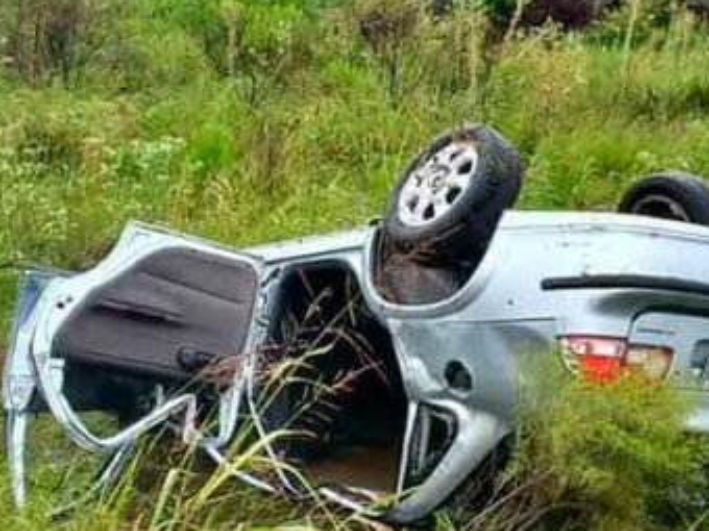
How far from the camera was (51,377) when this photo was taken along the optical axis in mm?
5036

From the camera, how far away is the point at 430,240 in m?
4.87

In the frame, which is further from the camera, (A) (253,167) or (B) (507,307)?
(A) (253,167)

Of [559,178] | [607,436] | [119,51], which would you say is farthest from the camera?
[119,51]

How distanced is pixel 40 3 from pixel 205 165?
16.4ft

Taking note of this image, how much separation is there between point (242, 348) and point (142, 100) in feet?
22.3

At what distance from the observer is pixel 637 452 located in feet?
13.5

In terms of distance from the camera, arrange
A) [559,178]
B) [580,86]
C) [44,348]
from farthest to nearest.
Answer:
[580,86] > [559,178] > [44,348]

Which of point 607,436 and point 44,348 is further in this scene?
point 44,348

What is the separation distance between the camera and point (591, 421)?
410 cm

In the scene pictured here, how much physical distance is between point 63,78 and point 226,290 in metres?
7.70

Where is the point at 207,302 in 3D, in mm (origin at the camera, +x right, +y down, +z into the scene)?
(-498, 127, 5479)

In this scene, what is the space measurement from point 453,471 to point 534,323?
1.58 ft

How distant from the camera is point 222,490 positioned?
5.25 m

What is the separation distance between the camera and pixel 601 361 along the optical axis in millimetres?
4313

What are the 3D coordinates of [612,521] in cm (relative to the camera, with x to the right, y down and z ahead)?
(68, 68, 427)

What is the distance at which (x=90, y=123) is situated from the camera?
10.6m

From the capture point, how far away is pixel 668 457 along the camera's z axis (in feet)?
13.7

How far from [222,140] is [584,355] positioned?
5.46 m

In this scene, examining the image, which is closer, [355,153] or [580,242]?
[580,242]

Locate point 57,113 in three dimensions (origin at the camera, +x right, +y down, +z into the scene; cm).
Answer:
(-197, -101, 1068)

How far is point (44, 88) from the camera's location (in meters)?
12.2

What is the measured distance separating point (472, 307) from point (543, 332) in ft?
0.76
